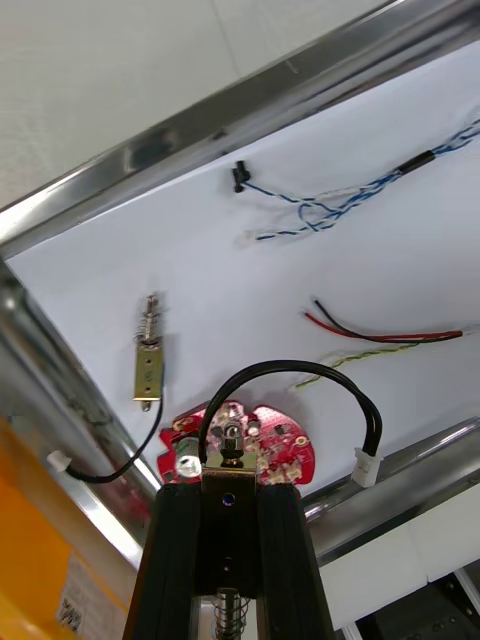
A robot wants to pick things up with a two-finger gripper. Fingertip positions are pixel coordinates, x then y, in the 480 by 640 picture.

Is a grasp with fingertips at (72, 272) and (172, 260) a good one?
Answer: No

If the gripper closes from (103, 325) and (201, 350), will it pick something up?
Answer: Yes

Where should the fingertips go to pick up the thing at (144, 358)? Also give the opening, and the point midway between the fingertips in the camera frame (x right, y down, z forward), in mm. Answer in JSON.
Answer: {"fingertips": [[114, 343], [185, 347]], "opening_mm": 36, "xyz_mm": [-41, 18, 201]}

